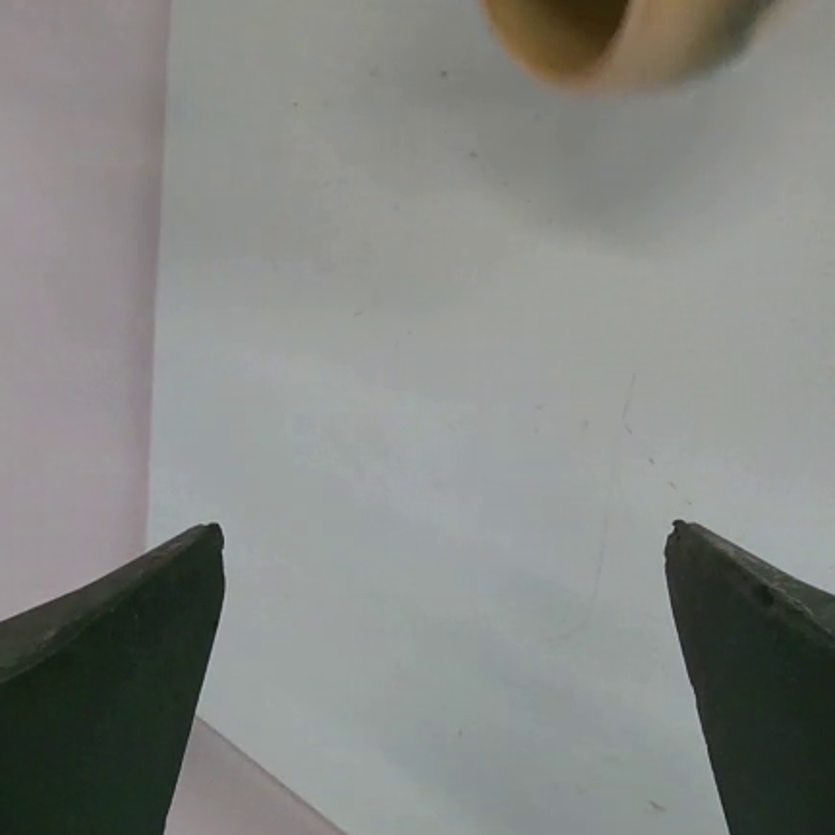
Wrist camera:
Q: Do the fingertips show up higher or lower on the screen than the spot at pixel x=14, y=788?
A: Higher.
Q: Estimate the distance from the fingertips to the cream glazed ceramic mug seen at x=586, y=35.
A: Approx. 179mm.
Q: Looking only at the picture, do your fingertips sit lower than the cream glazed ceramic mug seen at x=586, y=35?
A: Yes.
